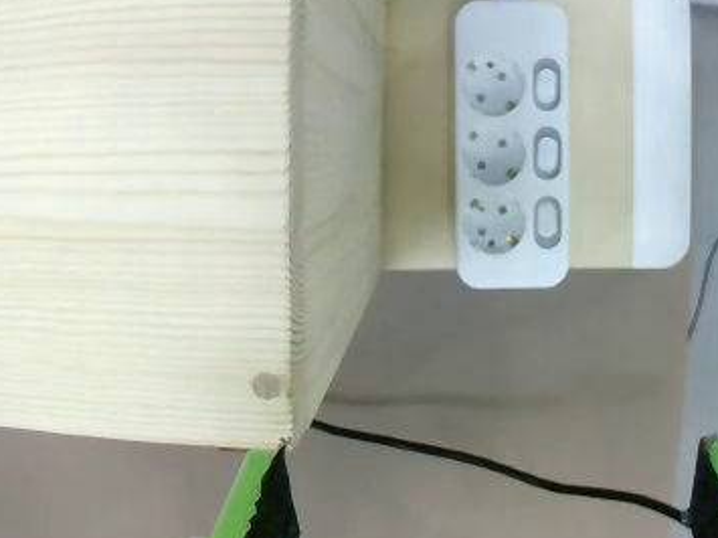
Question: Say whether the power strip seen at x=510, y=144 is located less than 740 millimetres from the camera that shot this. (yes/no)
Answer: yes

Question: Give me the direct distance from the point at x=571, y=197 to the power strip seen at x=510, y=144. In millimeters, please. Roughly is fine. Leave out the unit.
Answer: 69

Question: Where along the depth axis is the point at x=571, y=197, counting from the camera? In millimeters, please. Roughly is fine. Leave out the unit.
Answer: 467

Question: From the camera, how far is the point at x=371, y=154? In millimeters, please. Roughly is fine. Leave out the unit.
Answer: 398

Question: Camera-to-point at x=476, y=508 range? In millimeters, please. Roughly is fine. Leave out the unit.
Answer: 562

